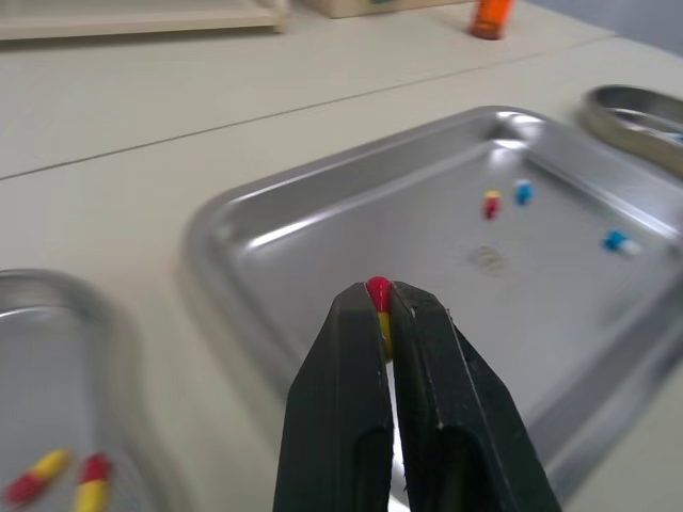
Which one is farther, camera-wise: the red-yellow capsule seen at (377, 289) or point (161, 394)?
Point (161, 394)
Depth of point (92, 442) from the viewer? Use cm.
14.9 centimeters
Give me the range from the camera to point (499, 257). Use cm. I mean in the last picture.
25.3 centimeters
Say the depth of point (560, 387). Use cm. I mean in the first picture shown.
19.1 centimeters
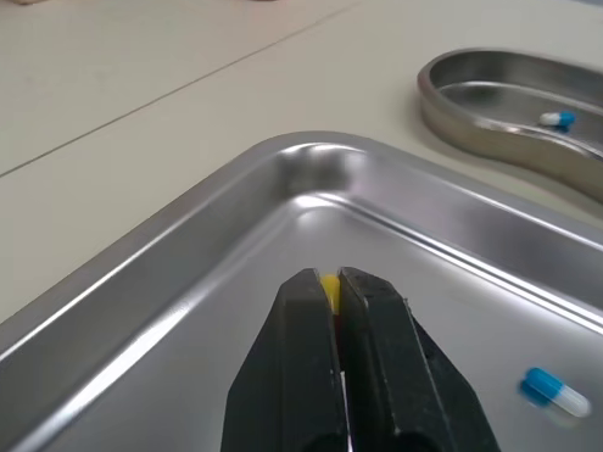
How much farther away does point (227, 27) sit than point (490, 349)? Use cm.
22.6 centimeters
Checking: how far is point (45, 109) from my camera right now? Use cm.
29.1 centimeters
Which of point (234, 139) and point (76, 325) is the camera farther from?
Point (234, 139)
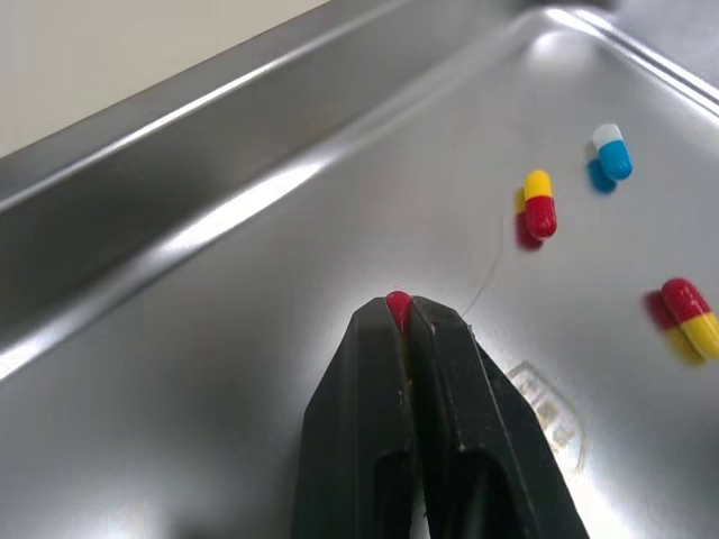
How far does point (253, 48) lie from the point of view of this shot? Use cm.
11.2 centimeters
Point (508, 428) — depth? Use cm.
6.1 centimeters
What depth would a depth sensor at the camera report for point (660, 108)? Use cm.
14.9 centimeters
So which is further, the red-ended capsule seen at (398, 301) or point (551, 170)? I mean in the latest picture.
Point (551, 170)
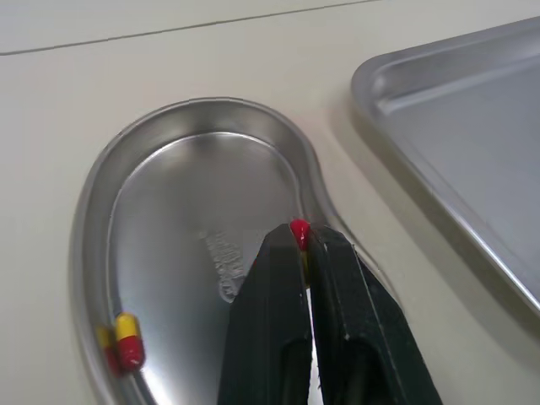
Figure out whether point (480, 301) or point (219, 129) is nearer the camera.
Point (480, 301)
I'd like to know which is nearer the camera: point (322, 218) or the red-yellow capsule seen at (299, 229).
The red-yellow capsule seen at (299, 229)
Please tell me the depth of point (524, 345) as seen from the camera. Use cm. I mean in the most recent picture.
13.6 centimeters
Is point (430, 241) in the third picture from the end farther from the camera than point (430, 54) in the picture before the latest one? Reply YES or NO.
YES
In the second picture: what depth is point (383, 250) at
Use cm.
21.0 centimeters
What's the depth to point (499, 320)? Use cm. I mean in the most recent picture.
14.2 centimeters
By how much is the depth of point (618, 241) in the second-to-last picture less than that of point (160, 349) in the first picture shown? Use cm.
6.6 centimeters
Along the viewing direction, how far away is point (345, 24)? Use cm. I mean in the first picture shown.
56.8 centimeters
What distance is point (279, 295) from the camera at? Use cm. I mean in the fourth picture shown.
6.4 centimeters
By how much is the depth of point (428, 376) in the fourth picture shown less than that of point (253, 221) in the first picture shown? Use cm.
18.8 centimeters
